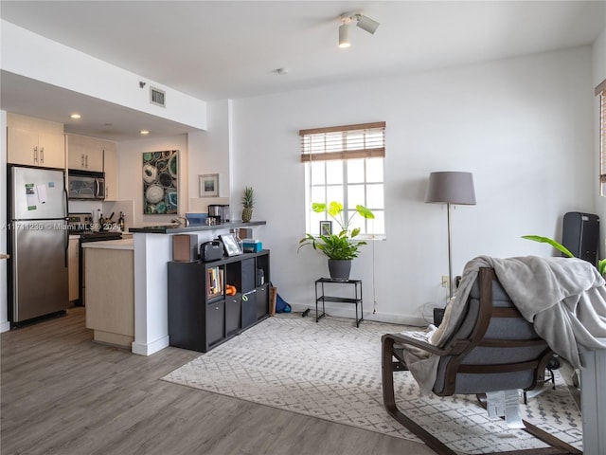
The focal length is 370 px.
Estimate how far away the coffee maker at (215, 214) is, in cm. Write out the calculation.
Endpoints: (215, 204), (215, 223)
True size ≈ 25.1 cm
Size in the image = 223 − 204 = 19 px
Depth = focal length × true size / size in the image = 370 × 25.1 / 19 = 488.8 cm
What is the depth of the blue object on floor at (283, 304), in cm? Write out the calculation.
Endpoints: (278, 293), (278, 313)
True size ≈ 25.2 cm
Size in the image = 313 − 293 = 20 px
Depth = focal length × true size / size in the image = 370 × 25.2 / 20 = 466.2 cm
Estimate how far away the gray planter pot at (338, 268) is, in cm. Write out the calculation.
Endpoints: (327, 266), (351, 266)
True size ≈ 26.1 cm
Size in the image = 351 − 327 = 24 px
Depth = focal length × true size / size in the image = 370 × 26.1 / 24 = 402.4 cm
